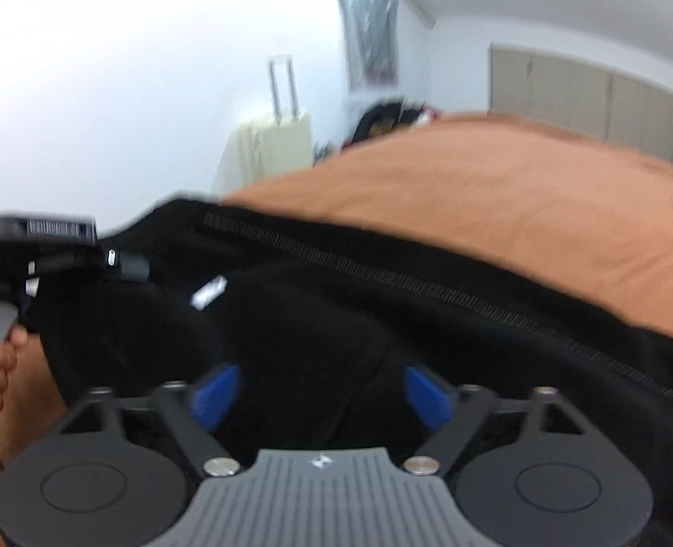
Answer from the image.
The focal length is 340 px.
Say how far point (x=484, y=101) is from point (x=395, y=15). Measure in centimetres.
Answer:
about 116.9 centimetres
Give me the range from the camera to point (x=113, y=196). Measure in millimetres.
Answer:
about 1158 millimetres
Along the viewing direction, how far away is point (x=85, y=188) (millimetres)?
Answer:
about 1042 millimetres
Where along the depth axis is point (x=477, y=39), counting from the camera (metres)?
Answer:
about 2.450 metres
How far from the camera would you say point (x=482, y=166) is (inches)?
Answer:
about 22.2 inches
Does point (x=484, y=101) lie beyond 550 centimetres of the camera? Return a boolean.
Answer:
false
